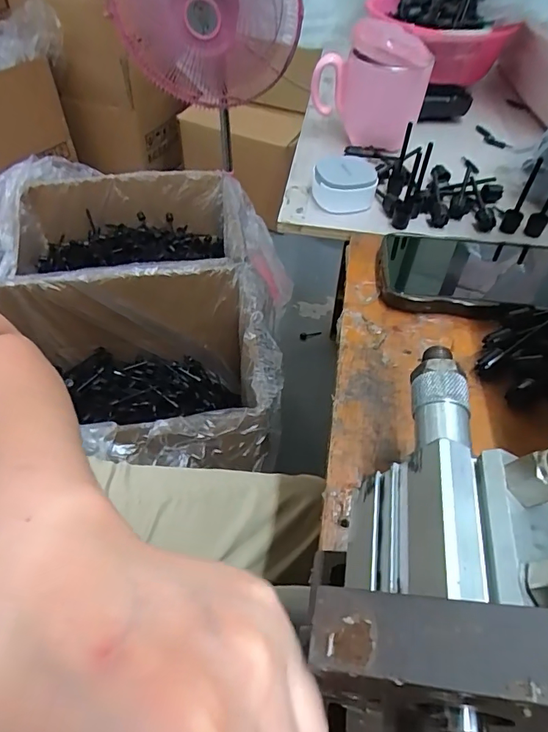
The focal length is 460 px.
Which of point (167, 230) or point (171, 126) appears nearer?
point (167, 230)

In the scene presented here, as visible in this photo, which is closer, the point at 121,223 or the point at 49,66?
the point at 121,223

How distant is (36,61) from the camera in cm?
144.3

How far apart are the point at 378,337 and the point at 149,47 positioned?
879mm

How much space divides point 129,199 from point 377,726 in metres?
1.00

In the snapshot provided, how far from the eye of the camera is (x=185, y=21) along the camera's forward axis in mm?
808

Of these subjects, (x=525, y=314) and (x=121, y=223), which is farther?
(x=121, y=223)

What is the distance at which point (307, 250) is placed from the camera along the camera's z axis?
1.40m

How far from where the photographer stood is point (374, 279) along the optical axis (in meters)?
0.35

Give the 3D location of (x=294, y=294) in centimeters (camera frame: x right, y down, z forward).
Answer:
(6.4, -22.4, 145.2)

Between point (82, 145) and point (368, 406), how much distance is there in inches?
77.37

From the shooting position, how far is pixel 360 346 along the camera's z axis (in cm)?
30.9

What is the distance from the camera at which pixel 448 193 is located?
42.7 centimetres

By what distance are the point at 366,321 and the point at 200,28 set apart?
0.78 meters

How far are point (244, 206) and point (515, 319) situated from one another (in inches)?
31.73

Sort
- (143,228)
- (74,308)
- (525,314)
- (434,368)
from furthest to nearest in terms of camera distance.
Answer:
(143,228) > (74,308) > (525,314) > (434,368)

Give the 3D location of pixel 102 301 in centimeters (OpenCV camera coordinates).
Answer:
(-28.1, -10.6, 76.3)

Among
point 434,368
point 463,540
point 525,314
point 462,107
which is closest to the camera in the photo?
point 463,540

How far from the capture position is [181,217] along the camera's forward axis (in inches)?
40.28

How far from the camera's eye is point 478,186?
0.43m

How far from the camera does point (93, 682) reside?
0.09 metres

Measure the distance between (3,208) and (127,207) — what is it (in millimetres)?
255

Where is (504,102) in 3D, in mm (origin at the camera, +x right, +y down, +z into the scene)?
(294, -336, 592)
